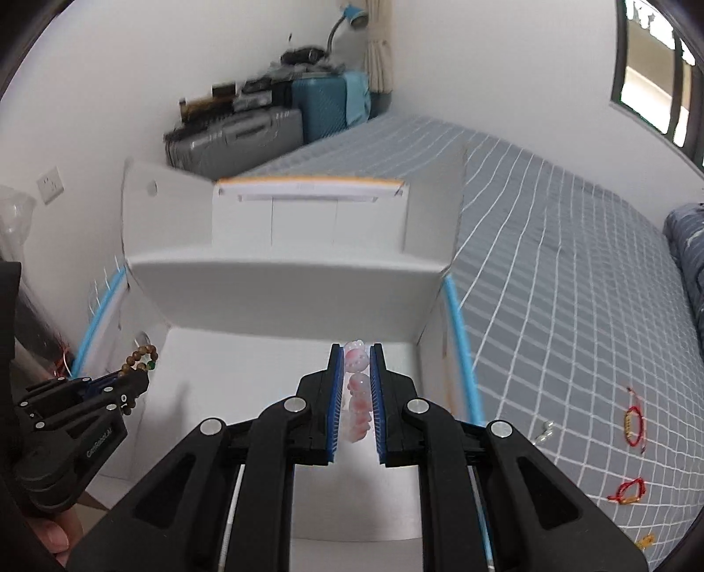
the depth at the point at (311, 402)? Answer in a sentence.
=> The depth of the point at (311, 402) is 8.0 centimetres.
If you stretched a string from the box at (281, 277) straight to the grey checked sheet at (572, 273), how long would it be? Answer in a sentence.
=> From the box at (281, 277) to the grey checked sheet at (572, 273) it is 56.4 centimetres.
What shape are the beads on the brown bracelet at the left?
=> The beads on the brown bracelet are round.
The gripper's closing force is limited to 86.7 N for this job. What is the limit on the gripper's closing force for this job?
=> 86.7 N
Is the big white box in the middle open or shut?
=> Open, with its flap up
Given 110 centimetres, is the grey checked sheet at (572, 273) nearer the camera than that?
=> yes
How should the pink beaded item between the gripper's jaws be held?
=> Gently, without squeezing too hard
